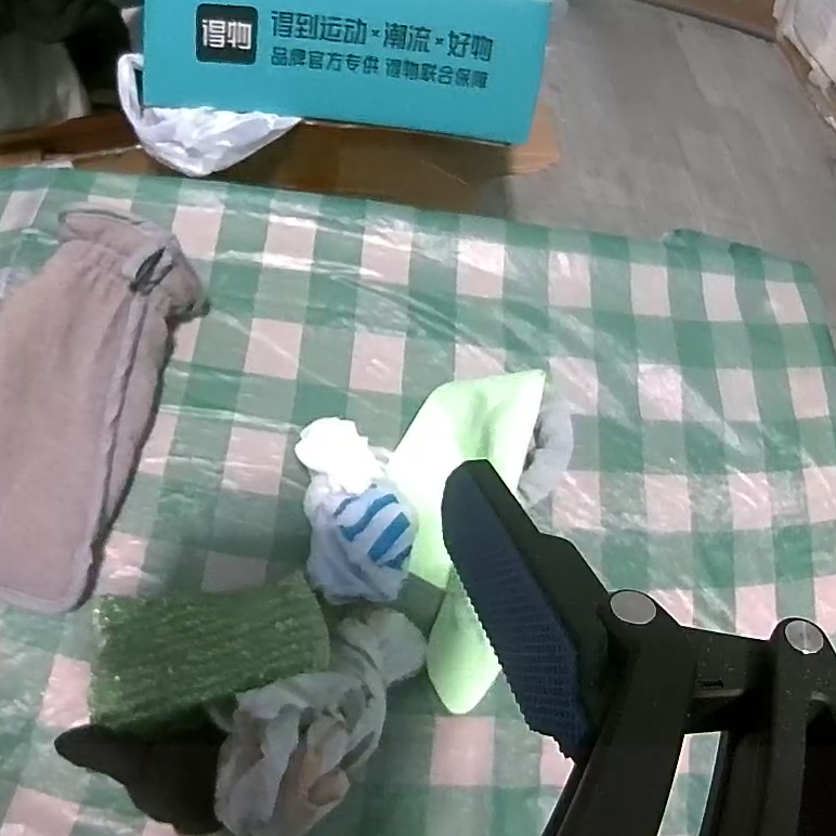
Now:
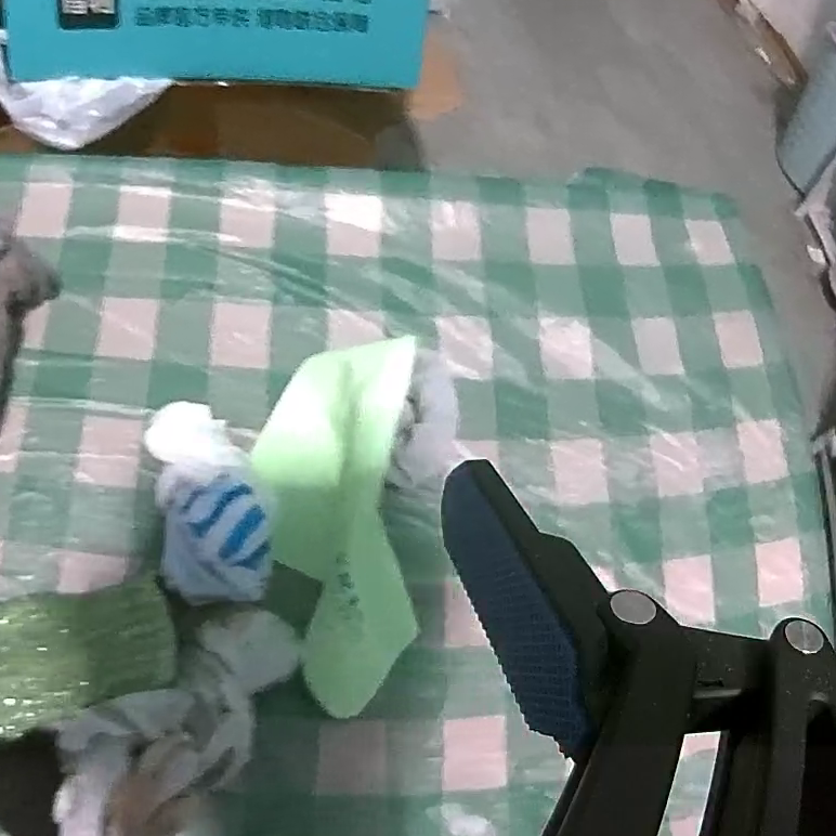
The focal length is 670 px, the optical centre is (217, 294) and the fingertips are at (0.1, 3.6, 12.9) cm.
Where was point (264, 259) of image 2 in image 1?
[401, 294]
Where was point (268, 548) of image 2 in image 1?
[410, 552]
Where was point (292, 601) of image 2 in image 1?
[420, 605]
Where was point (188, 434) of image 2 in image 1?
[338, 448]
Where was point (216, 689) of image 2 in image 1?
[360, 678]
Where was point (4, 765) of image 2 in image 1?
[162, 744]
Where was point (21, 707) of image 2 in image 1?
[171, 692]
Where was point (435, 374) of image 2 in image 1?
[558, 406]
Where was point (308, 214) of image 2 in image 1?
[440, 256]
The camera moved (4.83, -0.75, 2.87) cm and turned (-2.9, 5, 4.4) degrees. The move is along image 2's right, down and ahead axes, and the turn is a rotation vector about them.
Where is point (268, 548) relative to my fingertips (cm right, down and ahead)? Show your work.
Same point in image 1: (410, 552)
Lens distortion: too large to triangulate
Depth ~ 25.0 cm
Right of the camera ~ 2.0 cm
Down from the camera ~ 10.0 cm
From the fingertips = (right, down, depth) - fingertips = (2.0, 10.0, 25.0) - (0.1, 3.6, 12.9) = (1.9, 6.4, 12.1) cm
Is that point where the fingertips would close? no
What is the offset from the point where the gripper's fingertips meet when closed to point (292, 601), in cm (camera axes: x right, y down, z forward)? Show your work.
Same point in image 1: (420, 605)
Lens distortion: too large to triangulate
Depth ~ 27.7 cm
Right of the camera ~ 3.4 cm
Down from the camera ~ 13.8 cm
From the fingertips = (right, down, depth) - fingertips = (3.4, 13.8, 27.7) - (0.1, 3.6, 12.9) = (3.3, 10.2, 14.8) cm
Is that point where the fingertips would close? no
